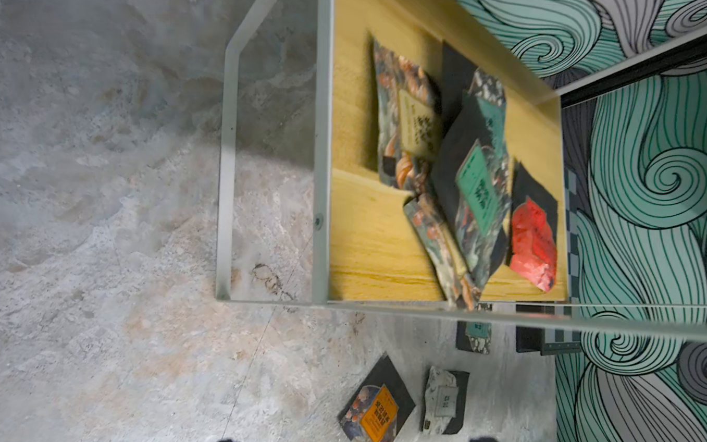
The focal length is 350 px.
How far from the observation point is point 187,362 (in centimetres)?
26.2

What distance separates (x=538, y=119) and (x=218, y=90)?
288mm

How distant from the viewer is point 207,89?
0.999 ft

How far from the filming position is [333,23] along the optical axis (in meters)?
0.181

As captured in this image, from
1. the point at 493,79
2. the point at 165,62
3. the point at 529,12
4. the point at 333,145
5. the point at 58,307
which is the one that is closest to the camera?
the point at 333,145

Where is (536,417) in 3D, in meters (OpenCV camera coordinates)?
(0.333, 0.337, 0.605)

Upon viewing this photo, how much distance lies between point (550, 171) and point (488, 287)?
16.0 centimetres

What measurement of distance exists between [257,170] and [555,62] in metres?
0.719

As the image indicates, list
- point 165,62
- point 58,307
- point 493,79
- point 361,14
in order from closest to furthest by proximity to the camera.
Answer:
point 361,14
point 58,307
point 493,79
point 165,62

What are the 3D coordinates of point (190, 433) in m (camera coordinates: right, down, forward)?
(-0.125, 0.153, 0.255)

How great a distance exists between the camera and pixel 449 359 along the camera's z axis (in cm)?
46.3

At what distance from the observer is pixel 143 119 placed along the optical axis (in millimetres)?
270

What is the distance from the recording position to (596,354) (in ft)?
2.295

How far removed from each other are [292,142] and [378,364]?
0.787ft

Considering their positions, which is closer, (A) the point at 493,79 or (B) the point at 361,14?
(B) the point at 361,14

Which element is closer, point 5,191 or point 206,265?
point 5,191

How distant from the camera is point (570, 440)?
2.299 feet

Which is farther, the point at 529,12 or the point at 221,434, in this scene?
the point at 529,12

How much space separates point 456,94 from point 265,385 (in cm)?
26.2

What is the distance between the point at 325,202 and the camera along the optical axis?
0.166 metres

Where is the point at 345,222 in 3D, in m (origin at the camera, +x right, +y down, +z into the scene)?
(-0.004, 0.001, 0.170)

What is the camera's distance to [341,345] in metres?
0.356

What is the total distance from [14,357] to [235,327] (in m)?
0.135
